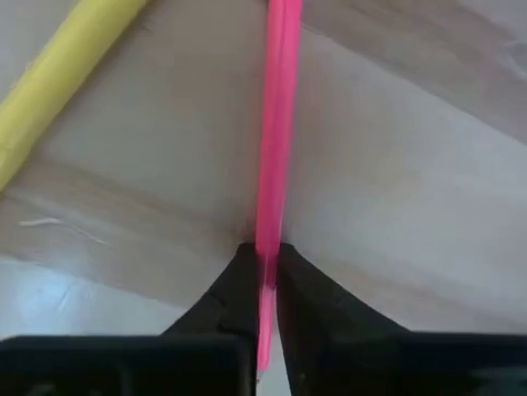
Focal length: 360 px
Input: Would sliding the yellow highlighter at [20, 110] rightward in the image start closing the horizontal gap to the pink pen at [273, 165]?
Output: Yes.
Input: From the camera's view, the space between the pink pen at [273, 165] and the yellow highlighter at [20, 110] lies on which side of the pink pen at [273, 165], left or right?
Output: Left.
